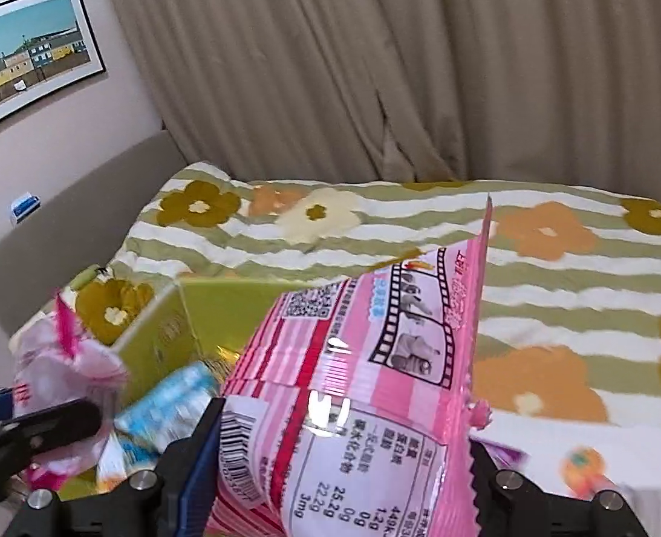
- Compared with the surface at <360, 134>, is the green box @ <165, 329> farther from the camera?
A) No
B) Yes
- A
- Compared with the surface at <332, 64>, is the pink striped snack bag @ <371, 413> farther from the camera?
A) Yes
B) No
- B
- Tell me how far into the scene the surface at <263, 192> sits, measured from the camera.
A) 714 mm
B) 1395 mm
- B
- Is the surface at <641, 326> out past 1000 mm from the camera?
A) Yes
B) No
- B
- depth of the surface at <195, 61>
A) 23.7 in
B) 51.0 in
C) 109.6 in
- B
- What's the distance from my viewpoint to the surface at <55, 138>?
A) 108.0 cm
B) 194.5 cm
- A
